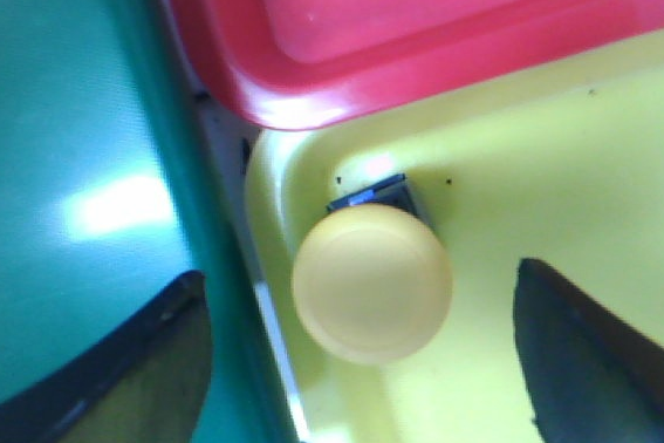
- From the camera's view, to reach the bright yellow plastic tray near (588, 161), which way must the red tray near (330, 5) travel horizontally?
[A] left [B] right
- [B]
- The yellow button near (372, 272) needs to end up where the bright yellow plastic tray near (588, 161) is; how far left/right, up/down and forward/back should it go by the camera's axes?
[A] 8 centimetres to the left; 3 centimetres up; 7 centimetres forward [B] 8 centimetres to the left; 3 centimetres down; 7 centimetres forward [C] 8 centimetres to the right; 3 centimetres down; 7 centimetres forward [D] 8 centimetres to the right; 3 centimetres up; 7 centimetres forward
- [D]
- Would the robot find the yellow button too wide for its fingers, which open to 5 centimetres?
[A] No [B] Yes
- [A]
